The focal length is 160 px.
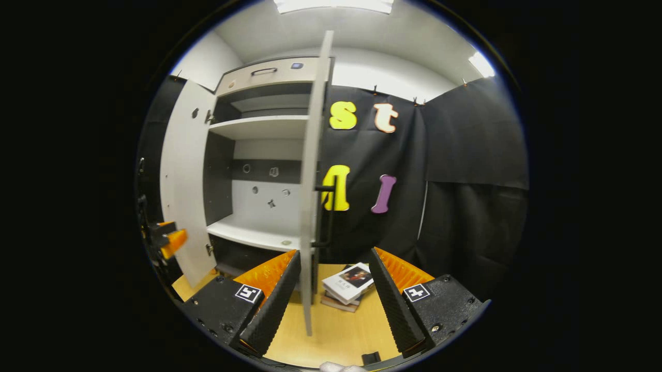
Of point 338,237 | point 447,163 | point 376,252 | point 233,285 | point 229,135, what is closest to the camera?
point 233,285

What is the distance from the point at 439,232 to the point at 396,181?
1.711ft

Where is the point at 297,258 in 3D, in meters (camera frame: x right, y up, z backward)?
(-0.033, -0.065, -0.138)

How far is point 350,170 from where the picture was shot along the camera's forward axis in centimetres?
98.9

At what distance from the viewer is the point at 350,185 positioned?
39.62 inches

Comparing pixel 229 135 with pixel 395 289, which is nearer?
pixel 395 289

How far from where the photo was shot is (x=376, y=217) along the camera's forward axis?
1050 mm

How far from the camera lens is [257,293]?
0.065 m

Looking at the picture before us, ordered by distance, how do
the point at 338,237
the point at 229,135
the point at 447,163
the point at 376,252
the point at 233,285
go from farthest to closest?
the point at 338,237
the point at 447,163
the point at 229,135
the point at 376,252
the point at 233,285

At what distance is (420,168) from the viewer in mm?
982

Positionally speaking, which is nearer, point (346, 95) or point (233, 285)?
point (233, 285)

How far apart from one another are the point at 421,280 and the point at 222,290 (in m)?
0.132

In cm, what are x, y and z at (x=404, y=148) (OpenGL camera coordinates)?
(52.3, 40.5, -97.3)

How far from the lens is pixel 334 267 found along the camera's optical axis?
79.9cm

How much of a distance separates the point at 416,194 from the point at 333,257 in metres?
0.803

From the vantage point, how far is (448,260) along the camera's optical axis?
719mm

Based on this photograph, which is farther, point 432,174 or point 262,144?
point 432,174

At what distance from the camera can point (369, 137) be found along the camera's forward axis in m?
0.948

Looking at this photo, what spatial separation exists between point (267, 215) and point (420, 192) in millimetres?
1009

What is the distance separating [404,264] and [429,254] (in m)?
1.105

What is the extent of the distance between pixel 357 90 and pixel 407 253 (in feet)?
4.981

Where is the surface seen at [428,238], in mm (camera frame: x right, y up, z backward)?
(708, -335, -935)

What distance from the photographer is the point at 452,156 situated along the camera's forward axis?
70.3 centimetres
